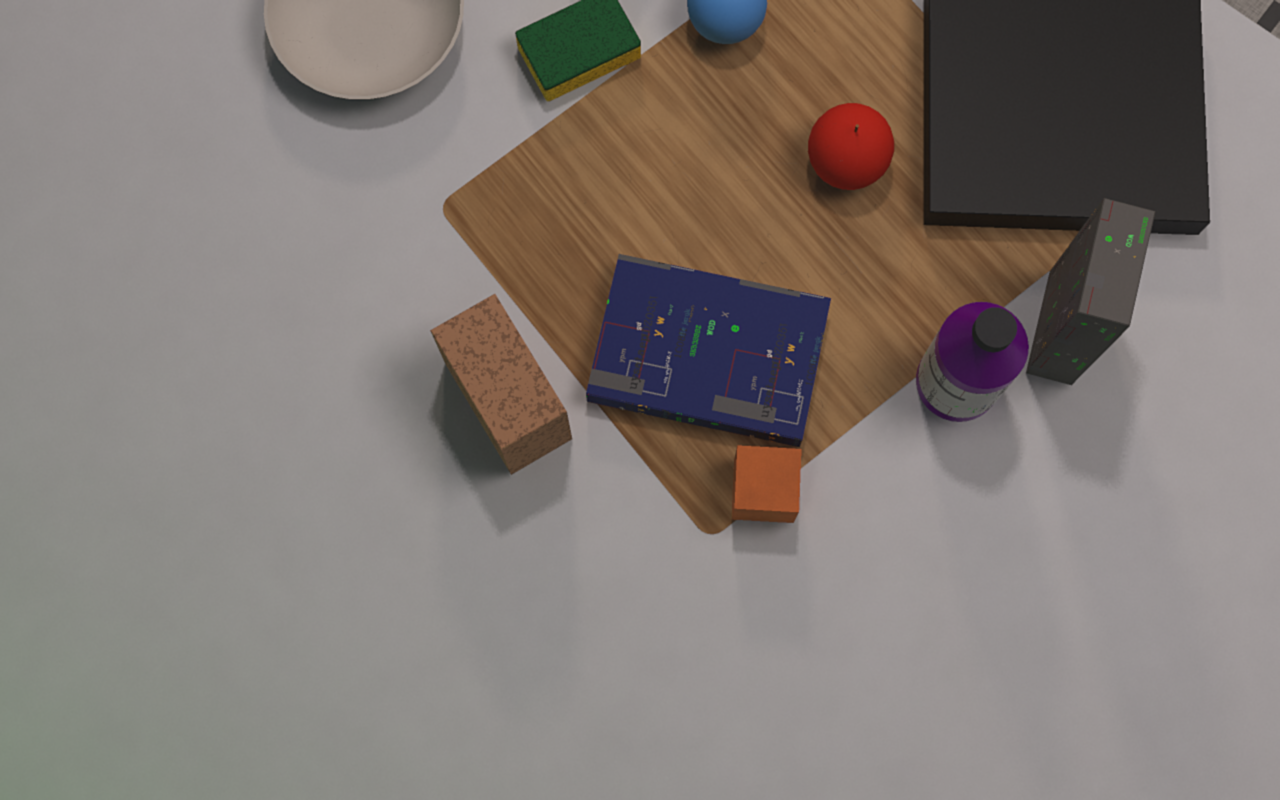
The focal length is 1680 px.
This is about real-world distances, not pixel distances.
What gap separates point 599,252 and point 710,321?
115mm

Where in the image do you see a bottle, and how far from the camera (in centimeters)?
[971,361], 122.9 centimeters

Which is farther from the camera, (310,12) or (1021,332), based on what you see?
(310,12)

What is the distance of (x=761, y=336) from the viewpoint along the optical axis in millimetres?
1337

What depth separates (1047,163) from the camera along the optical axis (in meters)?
1.365

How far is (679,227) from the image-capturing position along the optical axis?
138.7 centimetres

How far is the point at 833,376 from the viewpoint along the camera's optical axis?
1356mm

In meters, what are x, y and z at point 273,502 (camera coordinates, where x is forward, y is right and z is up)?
(1.334, -0.291, -0.081)

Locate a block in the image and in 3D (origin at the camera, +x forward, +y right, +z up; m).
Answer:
(766,484), at (1.285, 0.097, -0.065)

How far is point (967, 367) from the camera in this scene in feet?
4.047

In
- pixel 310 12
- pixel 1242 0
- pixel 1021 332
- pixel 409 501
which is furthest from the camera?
pixel 1242 0

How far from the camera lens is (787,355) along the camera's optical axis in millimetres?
1334

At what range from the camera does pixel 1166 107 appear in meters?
1.376

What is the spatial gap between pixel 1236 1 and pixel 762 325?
1.247 metres

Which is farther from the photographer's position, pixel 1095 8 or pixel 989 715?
pixel 1095 8

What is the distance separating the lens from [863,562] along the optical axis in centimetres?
132.0

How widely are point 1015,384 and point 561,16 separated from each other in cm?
48.1

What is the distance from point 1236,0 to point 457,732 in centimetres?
156.2

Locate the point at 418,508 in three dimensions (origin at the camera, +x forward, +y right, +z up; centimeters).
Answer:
(133.2, -17.5, -8.6)
